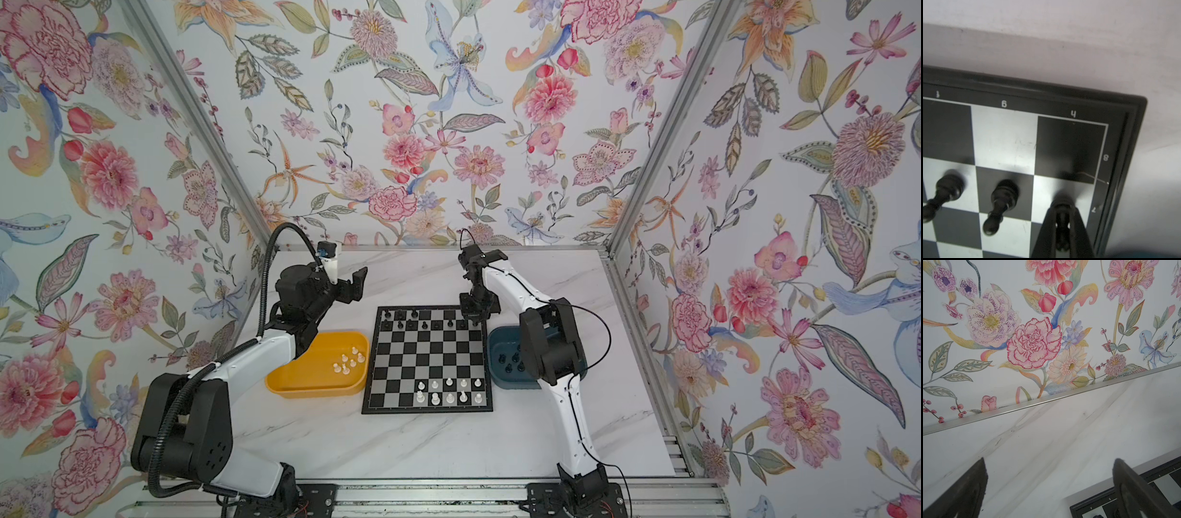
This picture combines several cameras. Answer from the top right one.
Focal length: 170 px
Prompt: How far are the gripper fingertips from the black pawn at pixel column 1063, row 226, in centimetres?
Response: approx. 0.6 centimetres

